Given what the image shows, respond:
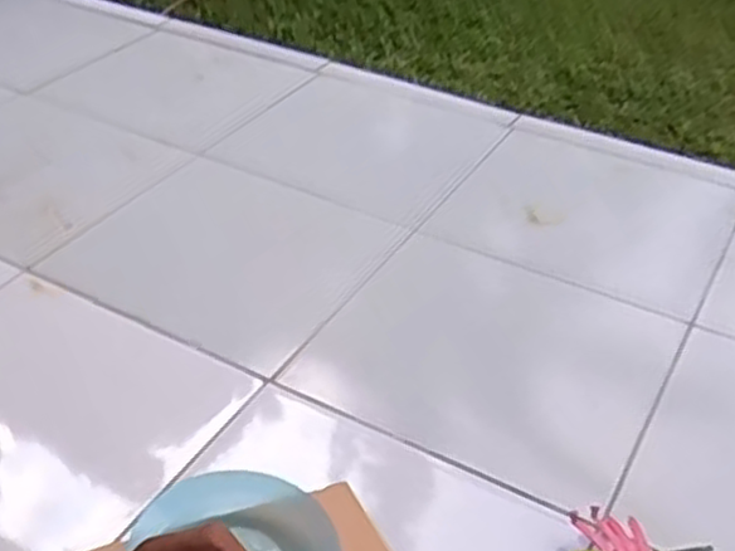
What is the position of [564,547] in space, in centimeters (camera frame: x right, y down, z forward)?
(19.6, 27.3, 90.6)

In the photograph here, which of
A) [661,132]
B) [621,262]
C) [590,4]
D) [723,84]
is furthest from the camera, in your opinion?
[590,4]

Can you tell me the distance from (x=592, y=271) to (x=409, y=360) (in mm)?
829

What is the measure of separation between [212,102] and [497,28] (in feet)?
3.293

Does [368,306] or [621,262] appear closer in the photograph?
[621,262]

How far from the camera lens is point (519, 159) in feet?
5.228

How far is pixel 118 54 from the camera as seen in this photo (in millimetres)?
1758

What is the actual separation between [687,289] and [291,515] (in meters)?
1.162

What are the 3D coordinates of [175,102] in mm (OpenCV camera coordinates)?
(-379, -341, 1766)

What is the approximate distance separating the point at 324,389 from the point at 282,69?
1.076m

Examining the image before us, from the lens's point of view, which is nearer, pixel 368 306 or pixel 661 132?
pixel 661 132

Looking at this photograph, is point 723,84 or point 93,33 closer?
point 93,33

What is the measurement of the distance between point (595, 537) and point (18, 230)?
828 mm

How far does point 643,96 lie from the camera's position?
2166 millimetres

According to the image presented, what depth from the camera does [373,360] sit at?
8.024 ft

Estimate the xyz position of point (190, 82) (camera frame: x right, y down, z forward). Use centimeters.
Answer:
(-34.4, -37.4, 174.2)

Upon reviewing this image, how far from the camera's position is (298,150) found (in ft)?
5.793

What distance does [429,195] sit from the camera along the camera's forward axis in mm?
1724

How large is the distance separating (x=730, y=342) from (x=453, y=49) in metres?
1.314

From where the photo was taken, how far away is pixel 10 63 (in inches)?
69.29

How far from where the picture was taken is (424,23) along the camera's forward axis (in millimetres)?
2402

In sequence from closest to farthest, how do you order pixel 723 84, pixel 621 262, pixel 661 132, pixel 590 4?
1. pixel 621 262
2. pixel 661 132
3. pixel 723 84
4. pixel 590 4

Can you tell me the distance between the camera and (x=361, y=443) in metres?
1.001
